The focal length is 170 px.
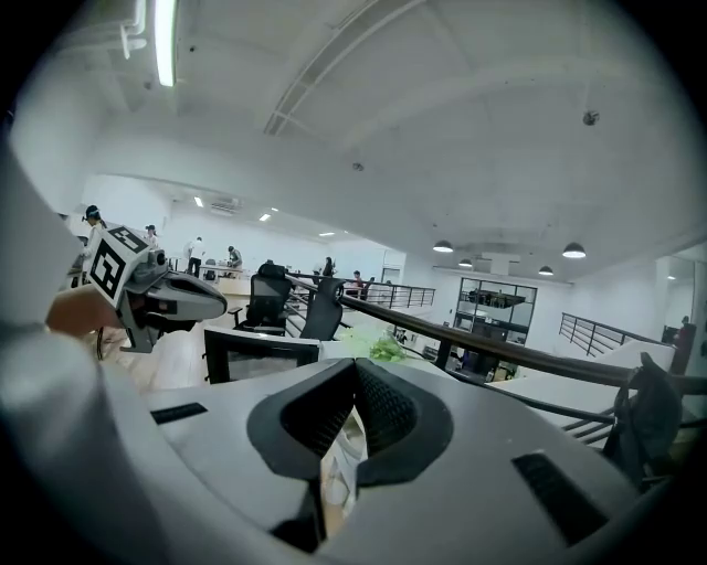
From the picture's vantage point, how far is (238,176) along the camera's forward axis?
230.2 centimetres

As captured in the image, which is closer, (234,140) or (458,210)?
(234,140)

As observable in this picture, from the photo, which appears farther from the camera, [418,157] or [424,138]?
[418,157]

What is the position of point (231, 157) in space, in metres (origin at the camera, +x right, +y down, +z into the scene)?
(-2.134, -2.094, 2.117)

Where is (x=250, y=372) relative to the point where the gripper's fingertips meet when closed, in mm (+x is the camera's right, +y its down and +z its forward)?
(-322, 245, 327)

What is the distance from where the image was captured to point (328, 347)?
0.460 metres

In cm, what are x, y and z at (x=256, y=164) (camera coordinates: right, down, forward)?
(-177.5, -205.3, 243.3)

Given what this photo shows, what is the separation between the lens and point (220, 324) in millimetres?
2381

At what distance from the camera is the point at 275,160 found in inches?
102.26

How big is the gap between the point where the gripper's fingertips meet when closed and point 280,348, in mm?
423

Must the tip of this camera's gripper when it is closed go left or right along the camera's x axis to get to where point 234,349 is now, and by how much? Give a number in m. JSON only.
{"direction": "left", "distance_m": 0.347}

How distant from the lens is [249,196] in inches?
100.28

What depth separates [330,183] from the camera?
337.3 centimetres

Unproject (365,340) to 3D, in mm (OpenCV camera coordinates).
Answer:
(23, 137, 350)

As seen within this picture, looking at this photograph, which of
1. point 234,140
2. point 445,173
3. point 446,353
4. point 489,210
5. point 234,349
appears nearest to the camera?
point 234,349

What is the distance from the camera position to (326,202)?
3515 mm

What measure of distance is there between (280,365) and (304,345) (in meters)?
0.107

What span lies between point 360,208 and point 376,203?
0.498m

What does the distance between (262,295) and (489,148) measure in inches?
163.91

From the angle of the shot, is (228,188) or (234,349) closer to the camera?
(234,349)

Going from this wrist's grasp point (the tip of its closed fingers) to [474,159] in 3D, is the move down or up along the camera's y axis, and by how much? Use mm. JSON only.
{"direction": "up", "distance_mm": 2211}

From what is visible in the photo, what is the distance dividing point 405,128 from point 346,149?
121.7cm

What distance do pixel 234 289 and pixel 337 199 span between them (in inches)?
112.25

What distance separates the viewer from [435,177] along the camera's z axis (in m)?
3.056

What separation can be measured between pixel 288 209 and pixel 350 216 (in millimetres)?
1538

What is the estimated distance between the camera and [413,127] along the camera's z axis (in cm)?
207.4

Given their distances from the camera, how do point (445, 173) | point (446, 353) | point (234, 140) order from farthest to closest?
point (445, 173) > point (234, 140) > point (446, 353)
